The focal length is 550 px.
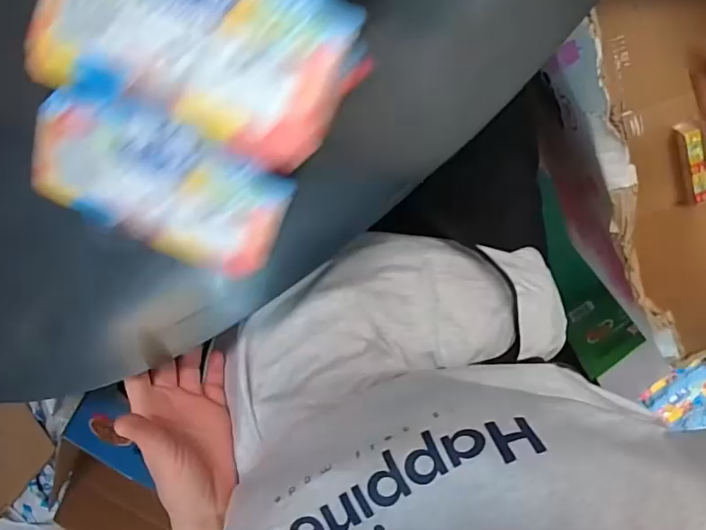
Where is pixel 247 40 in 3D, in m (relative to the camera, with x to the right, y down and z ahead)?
(-0.050, -0.090, 0.215)

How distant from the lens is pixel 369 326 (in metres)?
0.37

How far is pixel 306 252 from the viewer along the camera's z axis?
0.30 m

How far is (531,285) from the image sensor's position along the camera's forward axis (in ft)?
1.33

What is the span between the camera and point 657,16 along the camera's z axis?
1.988ft

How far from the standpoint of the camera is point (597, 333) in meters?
1.05

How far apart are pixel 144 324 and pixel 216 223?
9.1cm

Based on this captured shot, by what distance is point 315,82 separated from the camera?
0.23 meters

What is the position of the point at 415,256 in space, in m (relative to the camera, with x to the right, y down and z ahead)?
(0.046, -0.006, 0.401)

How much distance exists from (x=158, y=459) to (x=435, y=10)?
31.1cm

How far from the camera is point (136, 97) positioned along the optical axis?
0.773 feet

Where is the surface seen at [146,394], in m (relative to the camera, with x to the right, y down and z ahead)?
(-0.158, 0.088, 0.376)

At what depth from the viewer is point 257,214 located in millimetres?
285

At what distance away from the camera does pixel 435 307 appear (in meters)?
0.38
